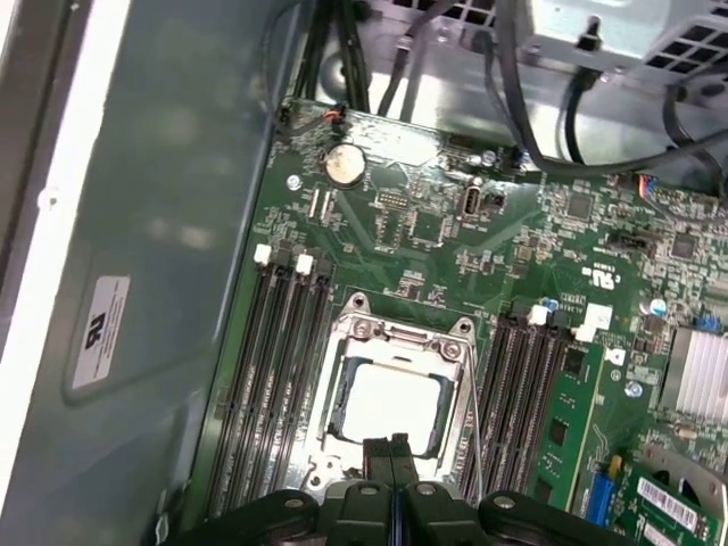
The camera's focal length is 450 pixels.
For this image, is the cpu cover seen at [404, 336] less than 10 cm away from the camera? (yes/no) no
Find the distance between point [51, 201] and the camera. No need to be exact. about 8 cm
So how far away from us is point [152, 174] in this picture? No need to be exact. about 13 cm
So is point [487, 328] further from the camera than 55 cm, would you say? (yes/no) no
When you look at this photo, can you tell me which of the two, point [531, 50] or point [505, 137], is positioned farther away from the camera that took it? point [505, 137]
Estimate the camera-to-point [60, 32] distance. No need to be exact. about 8 cm
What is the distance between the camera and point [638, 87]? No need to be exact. about 25 cm
